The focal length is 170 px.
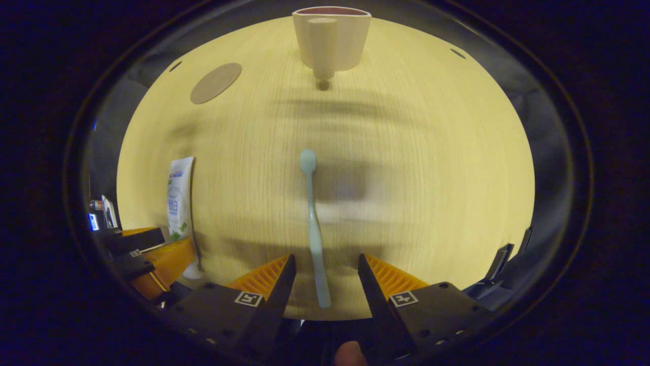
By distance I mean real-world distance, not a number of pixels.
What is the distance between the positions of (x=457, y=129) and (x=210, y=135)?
1.046ft

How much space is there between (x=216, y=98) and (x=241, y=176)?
0.485 feet

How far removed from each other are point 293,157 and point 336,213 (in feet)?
0.243

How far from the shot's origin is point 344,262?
0.148 meters

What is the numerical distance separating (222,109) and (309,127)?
0.415 ft

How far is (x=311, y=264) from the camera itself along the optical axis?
0.486ft

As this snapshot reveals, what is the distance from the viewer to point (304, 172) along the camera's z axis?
150 mm

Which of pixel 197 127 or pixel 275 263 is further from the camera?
pixel 197 127

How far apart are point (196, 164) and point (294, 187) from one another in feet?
0.449

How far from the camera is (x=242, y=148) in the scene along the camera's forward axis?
15.4cm

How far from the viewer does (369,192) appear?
0.494 ft

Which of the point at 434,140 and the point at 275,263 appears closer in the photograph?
the point at 275,263

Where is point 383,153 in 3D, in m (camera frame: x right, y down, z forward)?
(0.057, -0.037, 0.152)

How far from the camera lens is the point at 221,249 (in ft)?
0.493

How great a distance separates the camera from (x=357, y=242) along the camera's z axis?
149mm

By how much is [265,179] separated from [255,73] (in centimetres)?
17.8

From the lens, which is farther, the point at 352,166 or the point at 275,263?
the point at 352,166

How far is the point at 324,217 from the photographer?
0.150 m

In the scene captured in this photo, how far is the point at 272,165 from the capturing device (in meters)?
0.153

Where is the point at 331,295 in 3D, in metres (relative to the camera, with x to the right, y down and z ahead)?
(0.006, 0.140, 0.147)

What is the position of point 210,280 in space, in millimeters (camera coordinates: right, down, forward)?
(-162, 150, 148)
